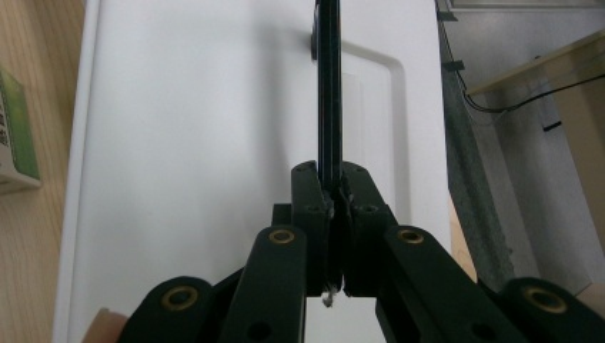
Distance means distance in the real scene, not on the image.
Between point (540, 262) and point (53, 59), the distance is 72.9 in.
The z-distance from the camera to point (54, 226) is 9.5 in.
From the viewpoint of this photo, point (471, 190) is 52.6 in away.
From the camera's viewpoint, the farther of point (199, 155) and point (39, 17) is point (39, 17).
Point (53, 59) is at a depth of 10.2 in.
Relative to the camera, point (540, 262) sits at a depth of 56.8 in.
The actual distance between point (39, 17) and point (213, 165) is close to 9.1 in.
